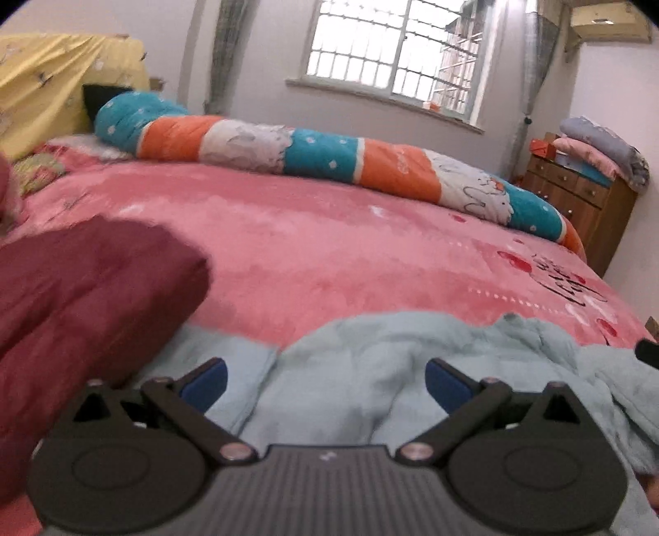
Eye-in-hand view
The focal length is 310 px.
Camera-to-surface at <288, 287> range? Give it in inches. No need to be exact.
14
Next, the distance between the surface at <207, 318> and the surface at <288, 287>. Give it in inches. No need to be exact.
4
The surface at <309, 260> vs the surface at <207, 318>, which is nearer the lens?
surface at <207, 318>
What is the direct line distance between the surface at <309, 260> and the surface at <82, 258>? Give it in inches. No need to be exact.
11
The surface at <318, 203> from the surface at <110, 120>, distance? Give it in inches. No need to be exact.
31
